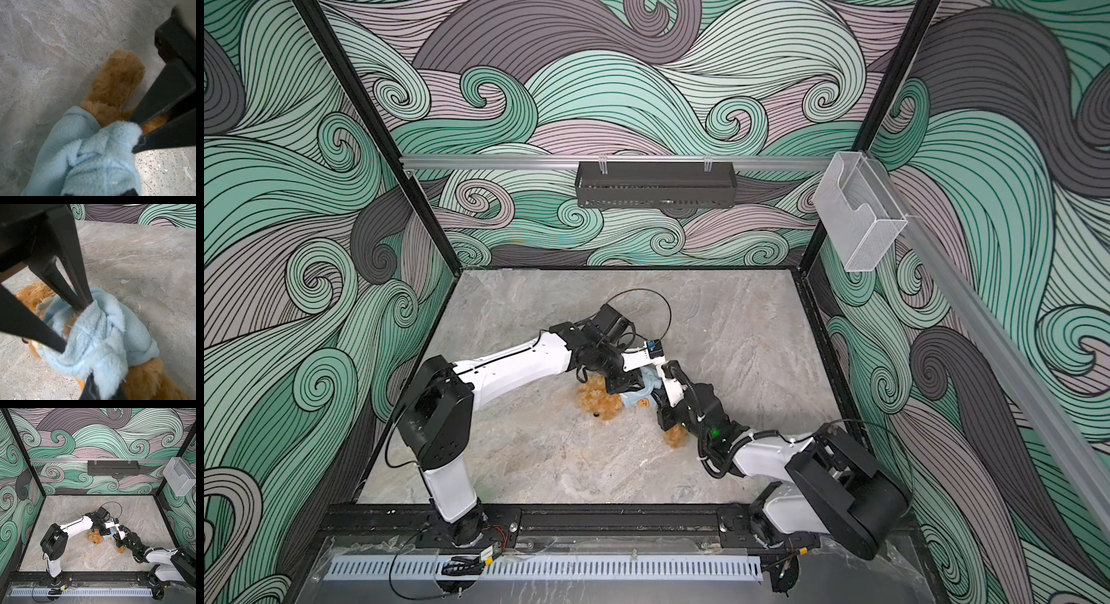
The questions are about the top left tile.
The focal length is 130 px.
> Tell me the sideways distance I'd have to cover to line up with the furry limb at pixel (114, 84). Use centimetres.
For the furry limb at pixel (114, 84): 2.0 cm right.
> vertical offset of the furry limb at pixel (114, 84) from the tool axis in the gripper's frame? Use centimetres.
4.8 cm up in the tool frame.
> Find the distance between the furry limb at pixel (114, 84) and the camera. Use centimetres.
Close to 15.1 cm.
